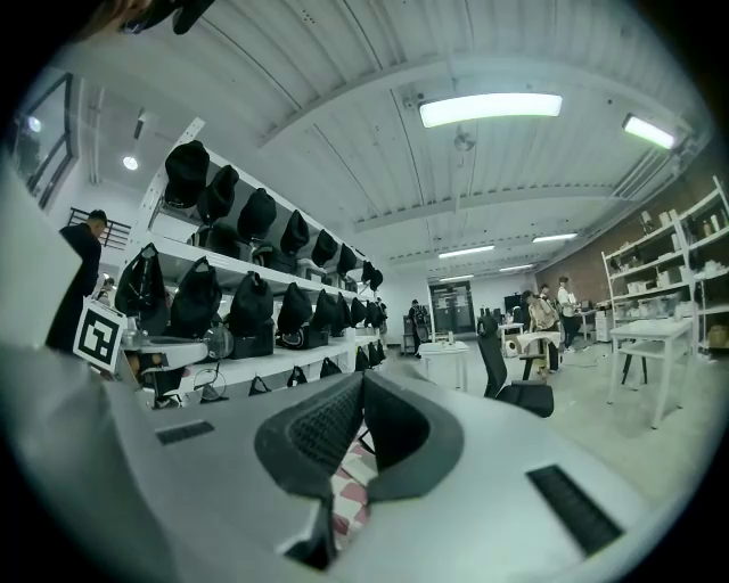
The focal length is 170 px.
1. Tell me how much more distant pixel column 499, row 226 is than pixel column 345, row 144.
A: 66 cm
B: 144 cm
B
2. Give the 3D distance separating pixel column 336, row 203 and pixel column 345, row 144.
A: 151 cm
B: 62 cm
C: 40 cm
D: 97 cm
D
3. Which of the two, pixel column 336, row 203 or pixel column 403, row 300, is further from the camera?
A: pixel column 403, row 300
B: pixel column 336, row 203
A
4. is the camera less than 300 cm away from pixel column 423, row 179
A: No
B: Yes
B
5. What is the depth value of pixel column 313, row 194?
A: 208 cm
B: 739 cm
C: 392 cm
A
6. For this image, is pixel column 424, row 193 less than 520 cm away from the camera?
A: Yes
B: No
A
